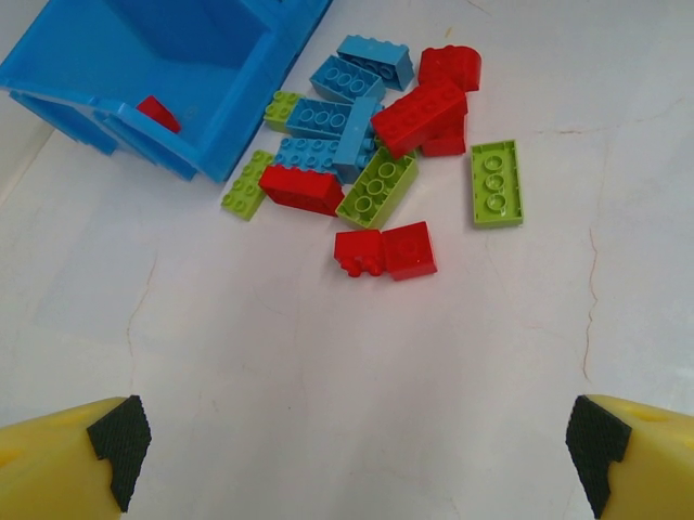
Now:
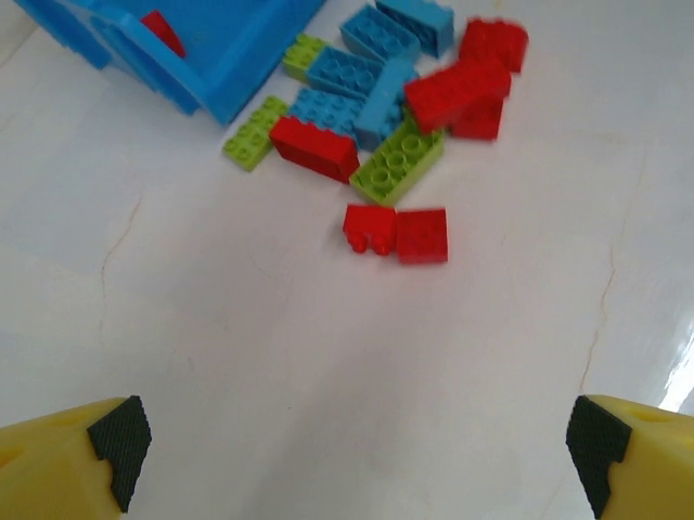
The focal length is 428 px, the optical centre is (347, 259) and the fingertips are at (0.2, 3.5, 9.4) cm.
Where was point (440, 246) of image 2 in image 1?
[426, 257]
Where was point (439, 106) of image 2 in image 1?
[404, 131]
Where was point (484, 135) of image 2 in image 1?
[453, 151]
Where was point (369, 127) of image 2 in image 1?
[346, 161]
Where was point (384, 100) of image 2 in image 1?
[356, 135]
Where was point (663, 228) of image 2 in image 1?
[636, 205]
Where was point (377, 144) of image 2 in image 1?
[357, 175]
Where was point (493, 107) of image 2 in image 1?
[457, 124]
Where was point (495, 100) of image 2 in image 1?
[455, 117]
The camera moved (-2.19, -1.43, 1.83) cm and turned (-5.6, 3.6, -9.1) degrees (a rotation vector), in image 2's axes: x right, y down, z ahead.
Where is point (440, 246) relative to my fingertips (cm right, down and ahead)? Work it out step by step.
In image 1: (426, 257)
Lens distortion: small
Corrected for the turn = (426, 257) rotated by (5.6, -3.6, 9.1) degrees = (401, 226)
Shift in x = 401 - 440 = -39 px
Pixels from centre = 401 - 347 = 54 px
Depth = (focal length * move right - pixels from centre * move ahead) / shift = (428 * (-2.19) - 54 * 1.83) / (-39) = (-937.32 - 98.82) / (-39) = -1036.14 / (-39) = 26.6 cm
Right of the camera = (x - centre x) * depth / focal length = (440 - 347) * 26.6 / 428 = 5.8 cm
Down from the camera = (y - centre y) * depth / focal length = (246 - 259) * 26.6 / 428 = -0.8 cm
Offset = (right, down, depth) - fingertips = (5.8, -0.8, 26.6) - (0.2, 3.5, 9.4) = (5.6, -4.3, 17.2) cm
Would closing now pinch that exact spot? no
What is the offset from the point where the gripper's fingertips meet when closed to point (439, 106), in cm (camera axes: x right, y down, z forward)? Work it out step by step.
In image 1: (404, 131)
Lens distortion: small
Corrected for the turn = (404, 131) rotated by (5.6, -3.6, 9.1) degrees = (402, 94)
Shift in x = 402 - 439 = -37 px
Pixels from centre = 402 - 347 = 55 px
Depth = (focal length * move right - pixels from centre * move ahead) / shift = (428 * (-2.19) - 55 * 1.83) / (-37) = (-937.32 - 100.65) / (-37) = -1037.97 / (-37) = 28.1 cm
Right of the camera = (x - centre x) * depth / focal length = (439 - 347) * 28.1 / 428 = 6.0 cm
Down from the camera = (y - centre y) * depth / focal length = (106 - 259) * 28.1 / 428 = -10.0 cm
Offset = (right, down, depth) - fingertips = (6.0, -10.0, 28.1) - (0.2, 3.5, 9.4) = (5.8, -13.5, 18.7) cm
Would closing now pinch that exact spot? no
